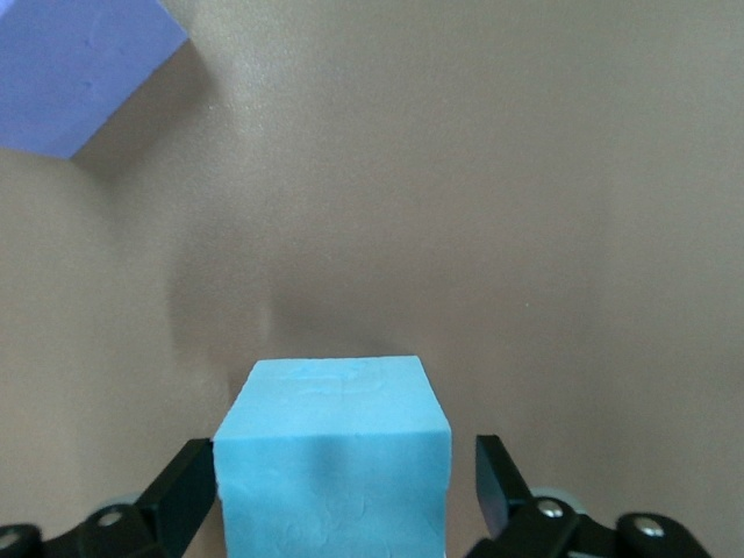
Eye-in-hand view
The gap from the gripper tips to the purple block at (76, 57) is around 0.146 metres.
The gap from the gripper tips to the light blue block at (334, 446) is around 0.055 metres.
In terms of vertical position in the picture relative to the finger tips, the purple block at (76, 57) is further up.
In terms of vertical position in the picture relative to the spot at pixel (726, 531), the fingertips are further up.
